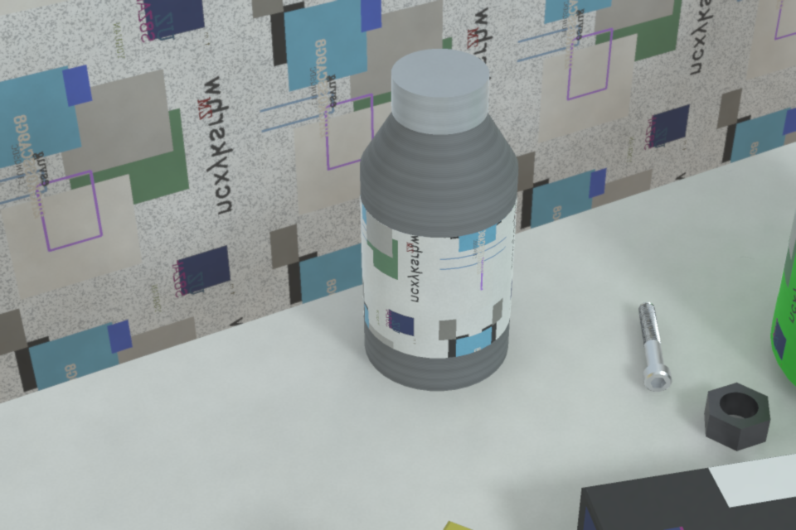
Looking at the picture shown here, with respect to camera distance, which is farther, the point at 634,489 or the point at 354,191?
the point at 354,191

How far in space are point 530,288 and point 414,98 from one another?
0.405 ft

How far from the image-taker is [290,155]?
33.38 inches

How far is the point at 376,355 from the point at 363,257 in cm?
3.7

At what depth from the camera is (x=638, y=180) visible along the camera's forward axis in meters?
1.014

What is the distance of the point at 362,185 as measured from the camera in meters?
0.436

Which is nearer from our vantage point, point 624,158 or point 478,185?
point 478,185

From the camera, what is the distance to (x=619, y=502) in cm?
38.9

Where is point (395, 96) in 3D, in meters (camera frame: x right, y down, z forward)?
(-0.001, -0.051, 0.417)

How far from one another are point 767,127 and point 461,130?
691 millimetres

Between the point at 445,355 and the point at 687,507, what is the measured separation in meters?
0.102

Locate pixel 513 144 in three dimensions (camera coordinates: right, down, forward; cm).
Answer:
(7.9, -8.2, 93.3)

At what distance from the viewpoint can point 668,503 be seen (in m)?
0.389

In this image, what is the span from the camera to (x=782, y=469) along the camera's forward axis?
15.70 inches

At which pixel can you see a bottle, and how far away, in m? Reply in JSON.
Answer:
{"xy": [438, 227], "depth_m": 0.424}

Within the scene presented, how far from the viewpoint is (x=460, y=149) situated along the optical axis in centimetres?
41.8

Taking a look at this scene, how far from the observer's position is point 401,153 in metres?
0.421

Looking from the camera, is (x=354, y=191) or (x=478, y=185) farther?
(x=354, y=191)
